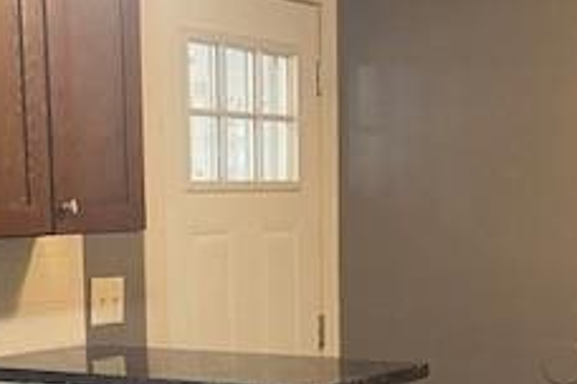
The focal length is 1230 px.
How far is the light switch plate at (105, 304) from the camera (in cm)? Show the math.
Edges: (107, 276), (107, 325)
Real span ≈ 11.8 cm
Span in pixels = 325 - 276 = 49 px
Distance from the camera = focal length × real span / span in pixels = 1230 × 11.8 / 49 = 296.2 cm
